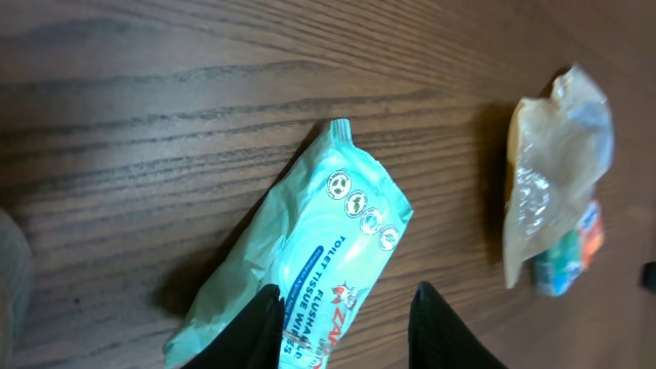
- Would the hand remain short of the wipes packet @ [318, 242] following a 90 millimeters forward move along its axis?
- no
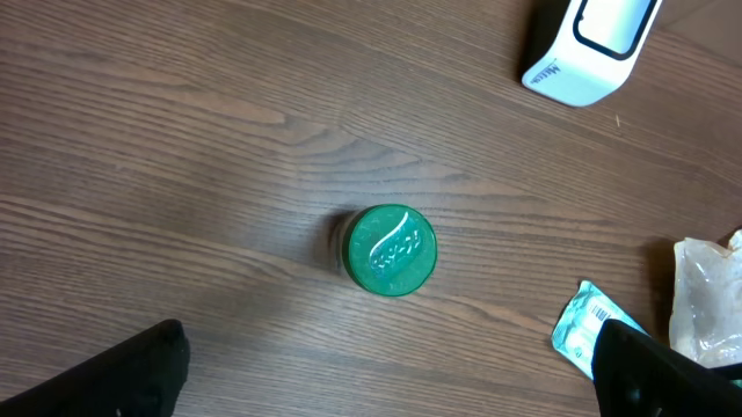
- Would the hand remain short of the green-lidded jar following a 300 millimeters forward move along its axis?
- no
